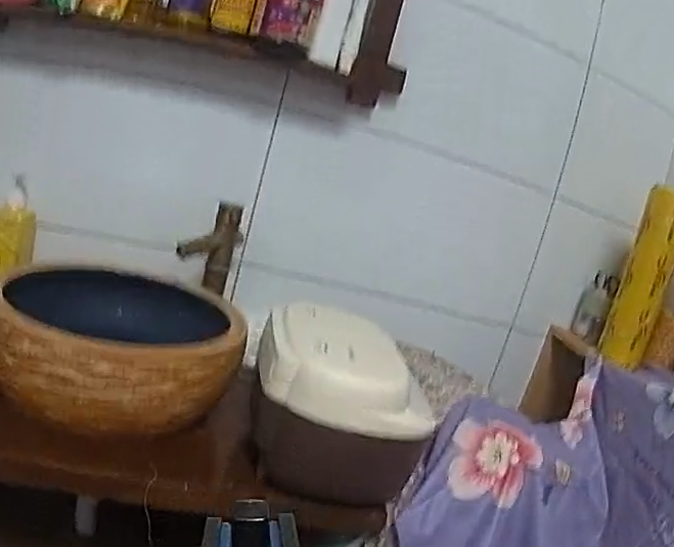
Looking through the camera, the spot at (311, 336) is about 0.780 meters away.
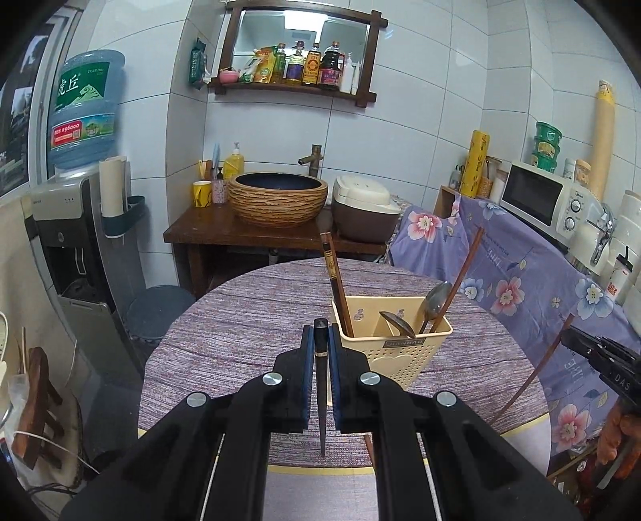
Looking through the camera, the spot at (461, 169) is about 1.099 meters away.
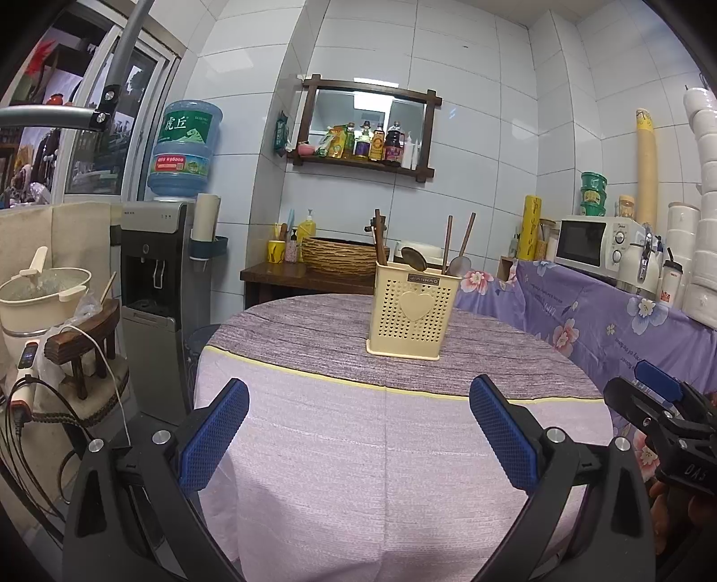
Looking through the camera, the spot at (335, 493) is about 0.187 meters away.
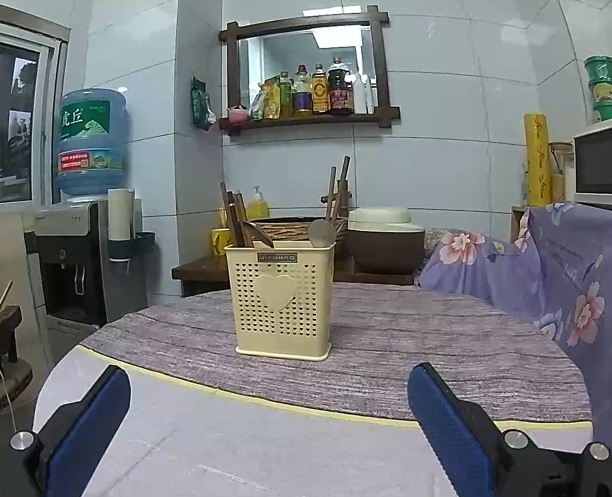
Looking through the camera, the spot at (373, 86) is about 1.328 meters away.
